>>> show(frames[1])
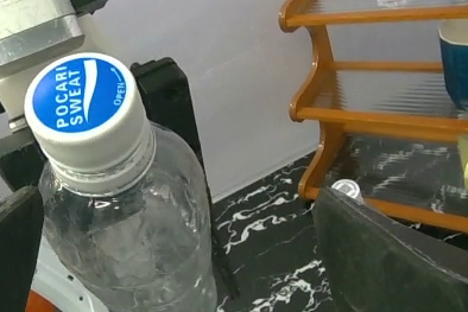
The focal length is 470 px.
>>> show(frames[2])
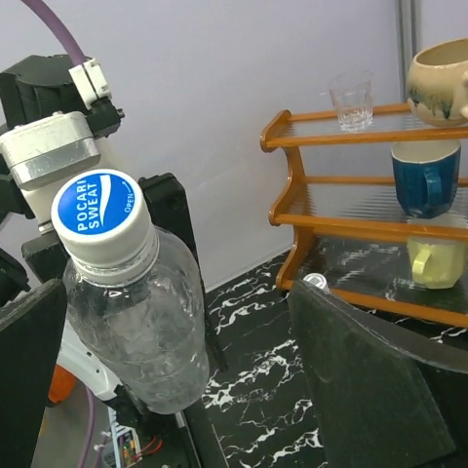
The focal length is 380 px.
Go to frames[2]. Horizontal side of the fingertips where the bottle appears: left
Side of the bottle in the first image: left.
